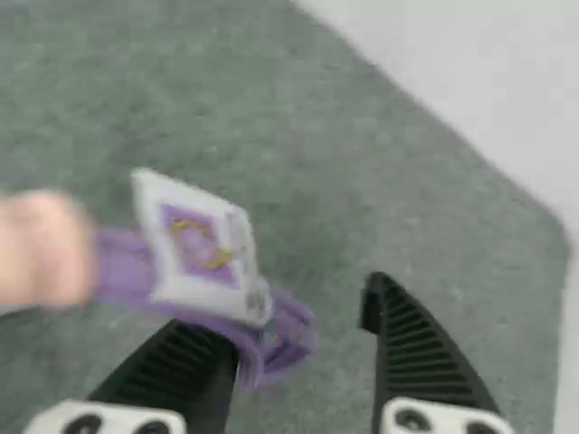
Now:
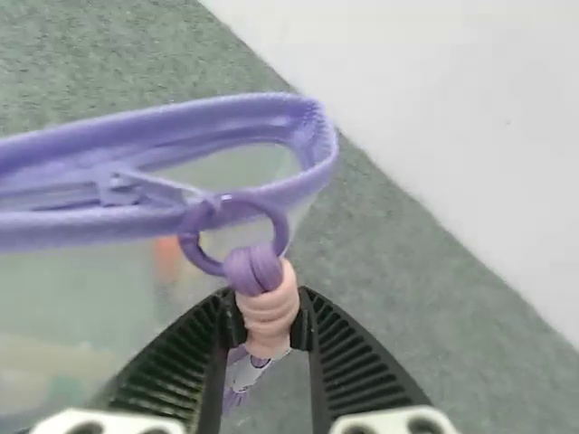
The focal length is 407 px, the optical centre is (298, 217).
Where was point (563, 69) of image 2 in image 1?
out of view
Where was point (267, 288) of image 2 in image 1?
moved
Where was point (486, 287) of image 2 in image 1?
[421, 147]
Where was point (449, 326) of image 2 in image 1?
[374, 197]
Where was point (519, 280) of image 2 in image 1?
[459, 135]
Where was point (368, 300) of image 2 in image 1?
[277, 181]
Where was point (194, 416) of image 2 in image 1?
on the gripper
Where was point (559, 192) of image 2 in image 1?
[505, 24]
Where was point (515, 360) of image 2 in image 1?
[447, 221]
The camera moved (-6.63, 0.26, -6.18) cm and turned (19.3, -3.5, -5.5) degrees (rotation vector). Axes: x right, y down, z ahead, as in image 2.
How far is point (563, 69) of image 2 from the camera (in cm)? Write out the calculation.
In image 1: out of view, so can't triangulate
Estimated depth ≈ 36.0 cm
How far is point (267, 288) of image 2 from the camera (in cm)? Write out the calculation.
In image 1: it moved, so can't triangulate
Estimated depth ≈ 9.9 cm
